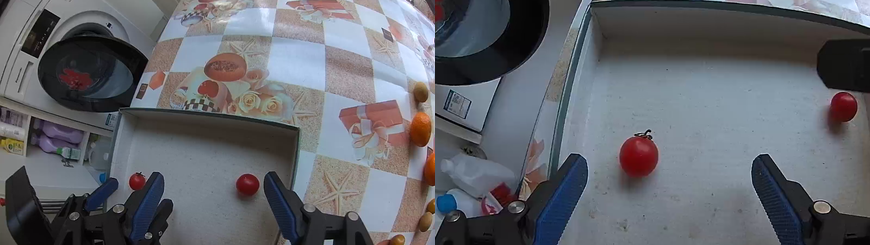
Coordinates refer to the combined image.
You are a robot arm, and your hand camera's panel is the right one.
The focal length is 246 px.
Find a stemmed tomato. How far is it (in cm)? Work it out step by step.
Location: (639, 155)
Edges: (632, 136), (645, 176)
Span in the image = sqrt((645 - 632)^2 + (176 - 136)^2) = 42 px
Real span: about 2.3 cm
Depth = focal length * real span / span in the image = 246 * 2.3 / 42 = 13.5 cm
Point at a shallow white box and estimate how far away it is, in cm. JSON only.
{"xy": [602, 25], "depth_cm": 15.7}
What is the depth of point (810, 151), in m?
0.13
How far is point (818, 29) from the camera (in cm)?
14.2
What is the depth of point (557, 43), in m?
0.85
